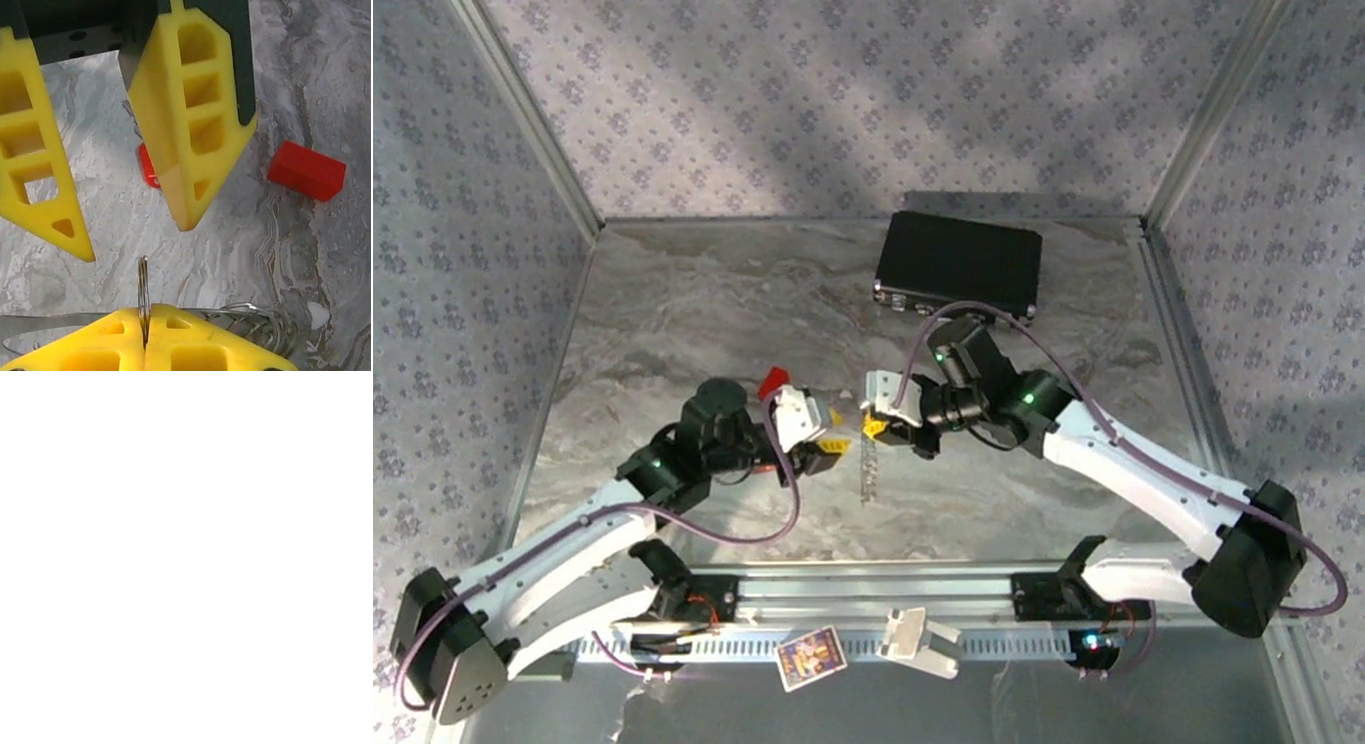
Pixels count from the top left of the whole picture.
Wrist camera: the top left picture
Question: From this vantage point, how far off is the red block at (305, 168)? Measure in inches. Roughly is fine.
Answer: approx. 13 in

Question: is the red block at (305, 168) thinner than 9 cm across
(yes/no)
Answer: yes

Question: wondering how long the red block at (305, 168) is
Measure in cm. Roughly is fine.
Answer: approx. 6 cm

